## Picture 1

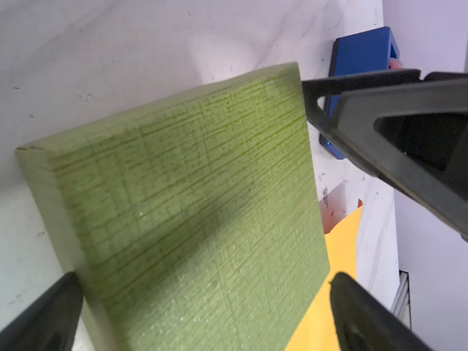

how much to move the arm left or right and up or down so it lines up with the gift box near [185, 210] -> Move 0.9 centimeters left and 2.3 centimeters up.
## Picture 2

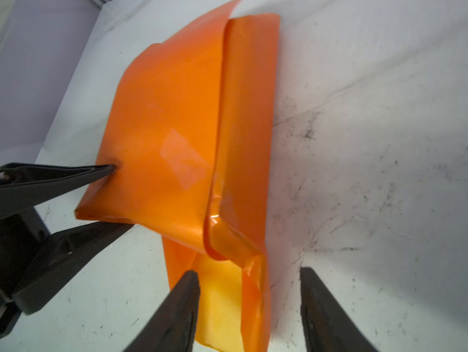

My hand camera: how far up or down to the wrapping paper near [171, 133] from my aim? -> Offset is 3.9 centimeters up.
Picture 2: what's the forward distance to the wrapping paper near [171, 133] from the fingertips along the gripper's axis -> The wrapping paper near [171, 133]: 7.4 centimeters.
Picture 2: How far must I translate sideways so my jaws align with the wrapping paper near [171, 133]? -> About 5.3 centimeters left.
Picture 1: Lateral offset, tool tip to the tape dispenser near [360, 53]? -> Close to 19.5 centimeters right.
